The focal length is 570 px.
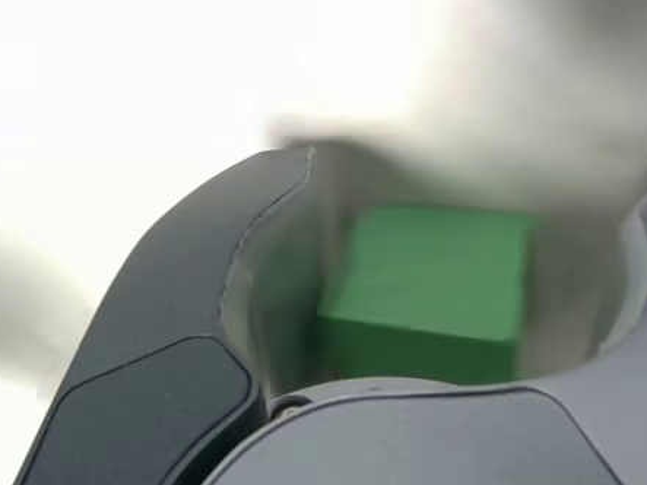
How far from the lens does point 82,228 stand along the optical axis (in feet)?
0.628

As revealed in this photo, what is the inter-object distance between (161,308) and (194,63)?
79mm

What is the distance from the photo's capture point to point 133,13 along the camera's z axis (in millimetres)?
135

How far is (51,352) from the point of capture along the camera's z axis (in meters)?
0.252

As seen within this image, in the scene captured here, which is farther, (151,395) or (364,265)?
(364,265)

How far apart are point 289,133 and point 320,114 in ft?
0.034

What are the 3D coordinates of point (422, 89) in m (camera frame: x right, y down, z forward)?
(0.022, -0.033, 0.123)

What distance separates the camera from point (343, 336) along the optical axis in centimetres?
11.6

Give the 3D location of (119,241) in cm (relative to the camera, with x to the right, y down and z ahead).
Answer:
(-6.8, 0.0, 18.9)

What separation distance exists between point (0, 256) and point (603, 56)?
0.215 m

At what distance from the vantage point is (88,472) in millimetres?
63

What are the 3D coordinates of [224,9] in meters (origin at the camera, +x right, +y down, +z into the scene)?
(-0.023, -0.053, 0.127)

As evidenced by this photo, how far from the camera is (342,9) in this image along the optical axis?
0.118 metres

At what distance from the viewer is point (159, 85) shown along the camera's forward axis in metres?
0.145

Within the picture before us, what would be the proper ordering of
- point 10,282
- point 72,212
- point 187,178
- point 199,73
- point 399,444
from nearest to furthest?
point 399,444
point 199,73
point 187,178
point 72,212
point 10,282

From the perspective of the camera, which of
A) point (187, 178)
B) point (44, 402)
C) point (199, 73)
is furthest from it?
point (44, 402)

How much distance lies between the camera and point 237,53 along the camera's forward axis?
0.434ft

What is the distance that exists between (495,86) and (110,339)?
3.51 inches

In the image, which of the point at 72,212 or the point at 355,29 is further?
the point at 72,212

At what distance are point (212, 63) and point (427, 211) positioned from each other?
6.3 cm

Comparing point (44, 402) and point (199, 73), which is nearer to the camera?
point (199, 73)

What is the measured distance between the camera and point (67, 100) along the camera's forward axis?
0.159 meters

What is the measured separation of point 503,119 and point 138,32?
90 millimetres
